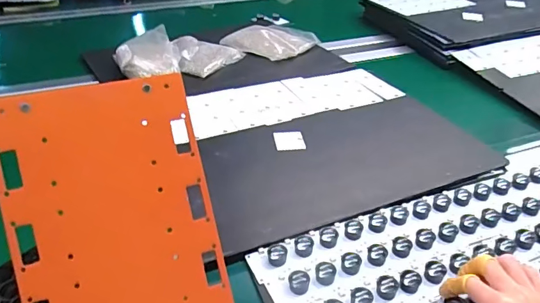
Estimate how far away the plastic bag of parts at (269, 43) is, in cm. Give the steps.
Opposite edges: (219, 43), (319, 41)
Physical span ≈ 23.0 cm
Span in pixels = √((319 − 219)² + (43 − 41)²) = 100 px
Focal length ≈ 440 px
Depth = focal length × physical span ÷ span in pixels = 440 × 23.0 ÷ 100 = 101.2 cm
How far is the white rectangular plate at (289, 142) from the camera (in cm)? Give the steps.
Opposite edges: (274, 142), (304, 140)
Physical span ≈ 4.7 cm
Span in pixels = √((304 − 274)² + (142 − 140)²) = 30 px
Depth = focal length × physical span ÷ span in pixels = 440 × 4.7 ÷ 30 = 68.9 cm
